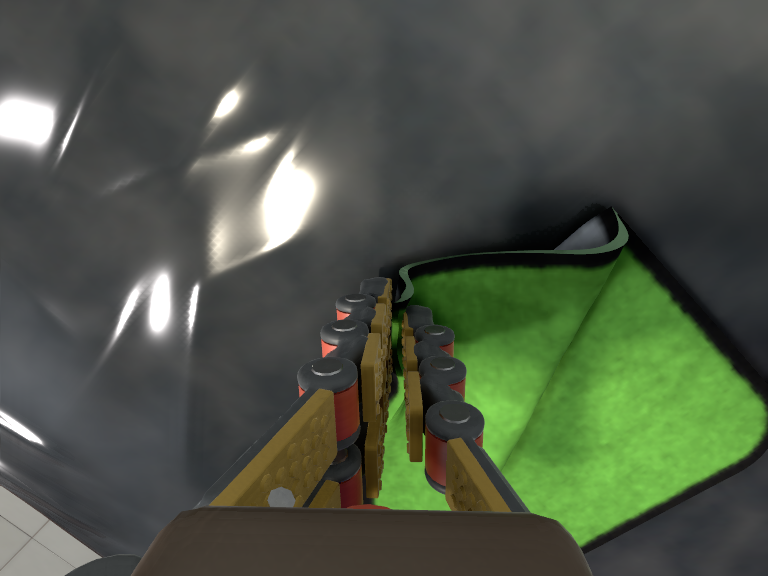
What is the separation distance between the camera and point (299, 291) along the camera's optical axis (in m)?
0.20

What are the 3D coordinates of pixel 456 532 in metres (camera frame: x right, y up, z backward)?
(0.005, -0.017, -0.029)

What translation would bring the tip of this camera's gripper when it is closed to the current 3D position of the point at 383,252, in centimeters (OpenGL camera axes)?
(-0.5, 3.8, -2.0)

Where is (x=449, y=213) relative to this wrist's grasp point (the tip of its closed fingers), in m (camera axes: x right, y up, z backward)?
(0.024, 0.055, -0.012)

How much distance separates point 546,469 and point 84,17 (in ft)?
0.97

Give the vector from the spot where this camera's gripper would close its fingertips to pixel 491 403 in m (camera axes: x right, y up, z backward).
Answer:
(0.043, -0.029, -0.013)

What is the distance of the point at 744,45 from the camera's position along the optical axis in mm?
152

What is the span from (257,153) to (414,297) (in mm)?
94

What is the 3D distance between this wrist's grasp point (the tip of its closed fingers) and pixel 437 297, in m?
0.03

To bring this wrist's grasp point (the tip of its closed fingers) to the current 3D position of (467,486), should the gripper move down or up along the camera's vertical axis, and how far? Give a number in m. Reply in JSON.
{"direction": "down", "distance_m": 0.020}

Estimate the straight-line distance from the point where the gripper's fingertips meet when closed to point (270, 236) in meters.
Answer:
0.08

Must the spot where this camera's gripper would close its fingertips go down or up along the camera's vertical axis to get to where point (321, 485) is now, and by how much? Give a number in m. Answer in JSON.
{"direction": "down", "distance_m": 0.027}

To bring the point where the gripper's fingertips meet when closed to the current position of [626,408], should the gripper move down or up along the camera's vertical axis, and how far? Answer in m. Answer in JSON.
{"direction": "down", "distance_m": 0.037}

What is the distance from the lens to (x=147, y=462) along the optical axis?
0.24 m

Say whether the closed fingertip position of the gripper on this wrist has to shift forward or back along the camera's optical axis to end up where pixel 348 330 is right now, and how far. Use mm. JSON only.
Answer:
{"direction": "back", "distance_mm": 46}

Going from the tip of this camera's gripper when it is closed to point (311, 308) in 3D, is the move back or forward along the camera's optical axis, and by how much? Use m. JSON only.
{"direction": "forward", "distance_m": 0.032}

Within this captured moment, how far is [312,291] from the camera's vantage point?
196mm

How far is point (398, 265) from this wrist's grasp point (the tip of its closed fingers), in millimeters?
39

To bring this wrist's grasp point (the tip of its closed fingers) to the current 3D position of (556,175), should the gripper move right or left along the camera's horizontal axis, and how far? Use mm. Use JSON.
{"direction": "right", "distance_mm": 68}

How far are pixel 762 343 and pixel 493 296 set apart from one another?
0.13 meters
